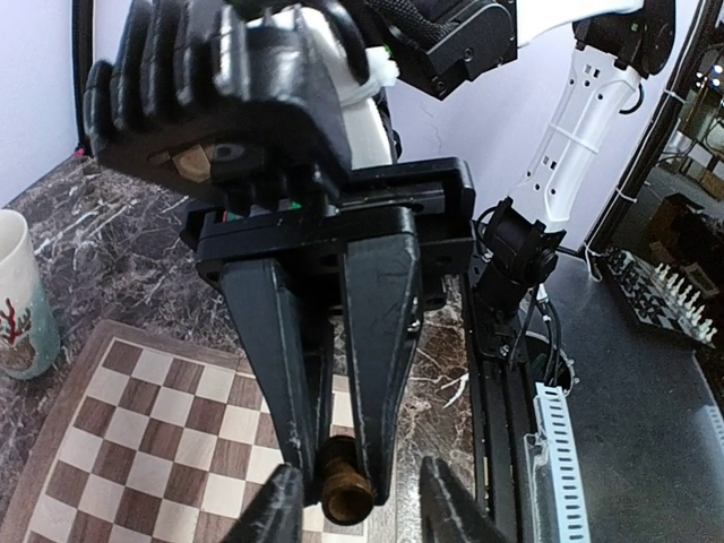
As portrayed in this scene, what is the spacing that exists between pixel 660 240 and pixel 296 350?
3757 millimetres

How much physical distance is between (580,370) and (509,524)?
0.796 ft

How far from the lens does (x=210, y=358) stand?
0.322 m

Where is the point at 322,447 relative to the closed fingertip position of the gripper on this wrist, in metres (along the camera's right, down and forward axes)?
(-0.012, 0.000, 0.019)

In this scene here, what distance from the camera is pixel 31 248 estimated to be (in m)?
0.241

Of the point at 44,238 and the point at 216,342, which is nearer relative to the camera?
the point at 216,342

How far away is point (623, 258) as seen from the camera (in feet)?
2.164

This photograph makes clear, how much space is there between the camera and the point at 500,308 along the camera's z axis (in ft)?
1.522

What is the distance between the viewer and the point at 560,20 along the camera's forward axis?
18.5 centimetres

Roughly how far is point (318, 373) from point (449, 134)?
540 mm

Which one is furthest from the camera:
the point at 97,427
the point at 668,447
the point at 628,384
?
the point at 628,384

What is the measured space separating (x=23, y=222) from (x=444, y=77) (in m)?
0.324

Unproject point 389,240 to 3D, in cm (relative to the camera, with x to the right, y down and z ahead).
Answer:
(1.0, -0.9, 10.5)

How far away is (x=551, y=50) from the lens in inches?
18.15

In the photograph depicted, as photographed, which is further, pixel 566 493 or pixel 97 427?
pixel 566 493

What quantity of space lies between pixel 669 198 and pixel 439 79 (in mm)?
4174

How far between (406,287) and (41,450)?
30.3 cm

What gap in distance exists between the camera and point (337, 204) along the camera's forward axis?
11.7 cm

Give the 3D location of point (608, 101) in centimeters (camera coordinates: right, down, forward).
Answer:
(24.1, -16.1, 28.7)

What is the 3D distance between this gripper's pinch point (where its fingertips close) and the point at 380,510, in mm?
205

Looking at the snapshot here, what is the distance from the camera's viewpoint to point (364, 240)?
0.349ft

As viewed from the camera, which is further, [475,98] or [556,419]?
[475,98]

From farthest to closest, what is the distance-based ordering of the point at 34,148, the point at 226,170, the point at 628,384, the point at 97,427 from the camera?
the point at 34,148, the point at 628,384, the point at 97,427, the point at 226,170

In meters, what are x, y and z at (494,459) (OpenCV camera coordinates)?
(0.137, 0.179, 0.327)

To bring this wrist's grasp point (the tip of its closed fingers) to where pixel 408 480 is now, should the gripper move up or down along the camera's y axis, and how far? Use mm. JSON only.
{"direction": "down", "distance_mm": 124}

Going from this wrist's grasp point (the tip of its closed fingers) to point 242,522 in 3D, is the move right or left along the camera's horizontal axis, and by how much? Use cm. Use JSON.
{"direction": "left", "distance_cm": 2.4}

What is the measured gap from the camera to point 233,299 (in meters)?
0.111
